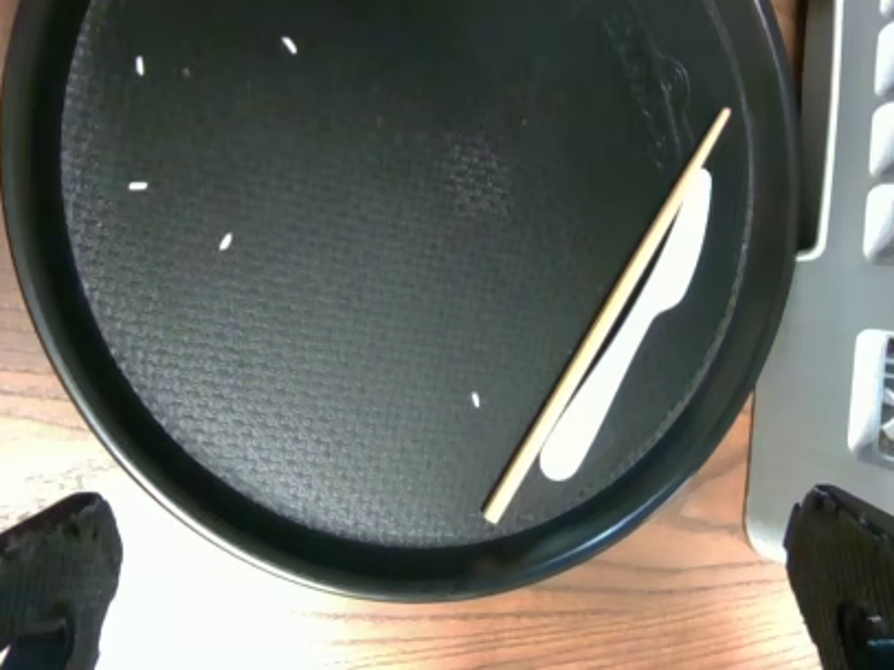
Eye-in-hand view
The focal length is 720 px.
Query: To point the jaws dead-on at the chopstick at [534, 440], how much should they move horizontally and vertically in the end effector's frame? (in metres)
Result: right by 0.037 metres; down by 0.142 metres
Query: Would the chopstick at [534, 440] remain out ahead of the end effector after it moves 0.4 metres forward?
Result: no
